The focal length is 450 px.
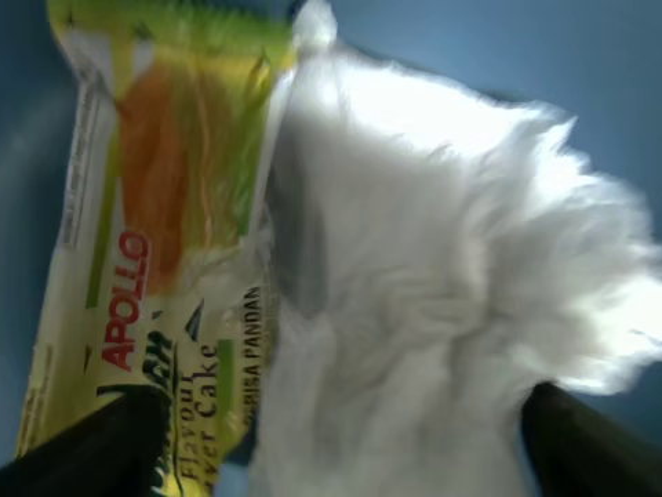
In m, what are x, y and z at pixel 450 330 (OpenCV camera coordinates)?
(0.026, 0.018, 0.095)

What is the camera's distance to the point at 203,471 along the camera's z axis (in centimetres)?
9.3

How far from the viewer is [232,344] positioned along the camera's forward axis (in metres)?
0.094

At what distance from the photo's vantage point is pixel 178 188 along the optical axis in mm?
95

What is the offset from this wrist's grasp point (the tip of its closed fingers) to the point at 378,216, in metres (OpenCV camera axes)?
(0.009, -0.041, 0.003)

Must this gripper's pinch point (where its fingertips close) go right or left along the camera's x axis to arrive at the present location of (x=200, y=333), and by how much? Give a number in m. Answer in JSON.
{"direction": "left", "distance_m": 0.028}

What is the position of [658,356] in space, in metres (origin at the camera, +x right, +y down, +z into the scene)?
(0.069, 0.023, 0.091)

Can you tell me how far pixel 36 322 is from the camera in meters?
0.110

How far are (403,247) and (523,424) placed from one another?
4.5 cm

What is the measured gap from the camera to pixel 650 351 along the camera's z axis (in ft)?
0.300

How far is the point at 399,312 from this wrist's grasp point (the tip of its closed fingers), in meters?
0.024

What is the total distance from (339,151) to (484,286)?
0.043m

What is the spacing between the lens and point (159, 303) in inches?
3.71

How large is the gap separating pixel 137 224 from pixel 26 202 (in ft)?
0.120

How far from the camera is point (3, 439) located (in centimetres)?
10.7

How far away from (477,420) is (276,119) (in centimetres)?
7.6

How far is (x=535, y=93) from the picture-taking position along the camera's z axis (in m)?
0.097

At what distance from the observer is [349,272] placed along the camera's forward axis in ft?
0.317

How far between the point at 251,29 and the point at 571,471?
0.106 meters

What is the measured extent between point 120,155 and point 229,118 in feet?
0.078

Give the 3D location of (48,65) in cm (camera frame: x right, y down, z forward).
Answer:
(-6.3, -4.1, 10.0)
